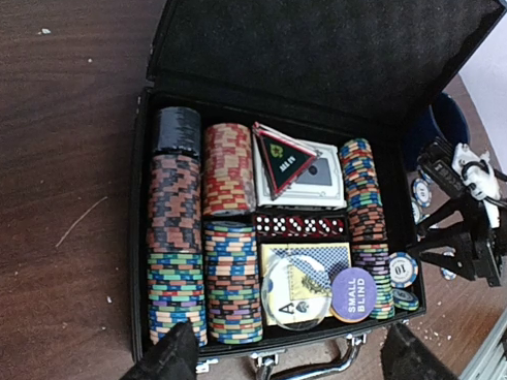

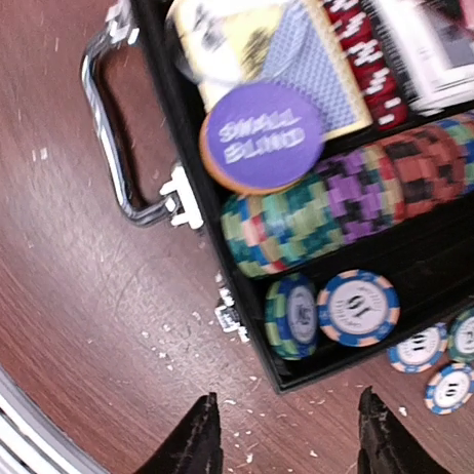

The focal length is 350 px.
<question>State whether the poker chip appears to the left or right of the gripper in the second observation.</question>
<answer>Right</answer>
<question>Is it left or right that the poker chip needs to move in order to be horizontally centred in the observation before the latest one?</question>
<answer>Left</answer>
